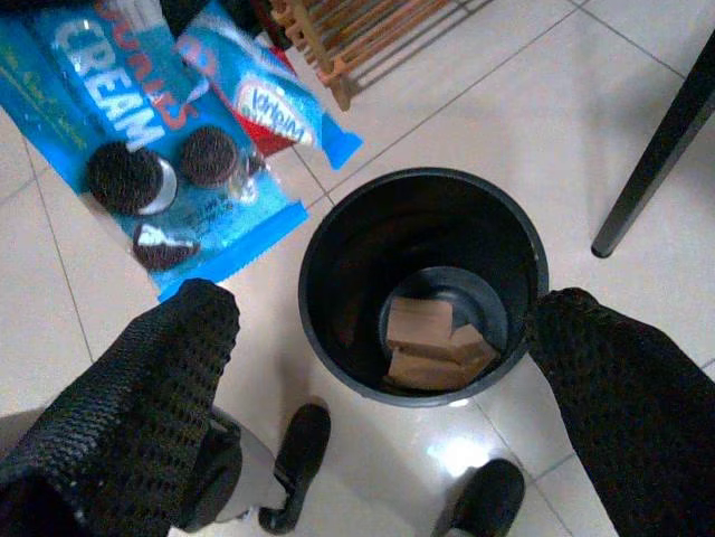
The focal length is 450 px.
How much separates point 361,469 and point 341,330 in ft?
0.757

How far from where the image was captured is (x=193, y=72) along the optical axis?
177 millimetres

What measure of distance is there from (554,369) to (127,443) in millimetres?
78

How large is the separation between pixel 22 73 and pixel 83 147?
29 mm

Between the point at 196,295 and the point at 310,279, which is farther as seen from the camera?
the point at 310,279

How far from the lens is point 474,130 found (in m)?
0.769

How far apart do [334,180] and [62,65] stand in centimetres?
66.9

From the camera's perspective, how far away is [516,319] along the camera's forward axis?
22.74 inches

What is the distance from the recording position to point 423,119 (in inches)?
31.63

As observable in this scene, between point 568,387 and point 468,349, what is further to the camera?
point 468,349

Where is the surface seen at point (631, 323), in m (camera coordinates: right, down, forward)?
(0.046, 0.010, 0.076)

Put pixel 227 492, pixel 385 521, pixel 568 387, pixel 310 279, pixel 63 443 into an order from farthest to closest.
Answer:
pixel 385 521 → pixel 310 279 → pixel 227 492 → pixel 568 387 → pixel 63 443

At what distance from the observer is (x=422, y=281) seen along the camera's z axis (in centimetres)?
70.1

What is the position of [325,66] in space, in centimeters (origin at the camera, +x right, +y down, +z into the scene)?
(-5.3, -33.5, 75.9)

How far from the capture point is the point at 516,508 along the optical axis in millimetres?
561

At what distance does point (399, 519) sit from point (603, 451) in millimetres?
630

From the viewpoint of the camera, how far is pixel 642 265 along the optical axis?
624 millimetres

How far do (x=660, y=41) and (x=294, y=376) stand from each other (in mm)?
791

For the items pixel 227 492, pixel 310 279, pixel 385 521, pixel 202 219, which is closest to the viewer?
pixel 202 219

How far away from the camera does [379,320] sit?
685 mm

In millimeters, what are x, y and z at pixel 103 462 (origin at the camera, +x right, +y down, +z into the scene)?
(-31, 24, 56)

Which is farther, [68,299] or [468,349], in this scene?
[68,299]

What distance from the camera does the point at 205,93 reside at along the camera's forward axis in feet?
0.595
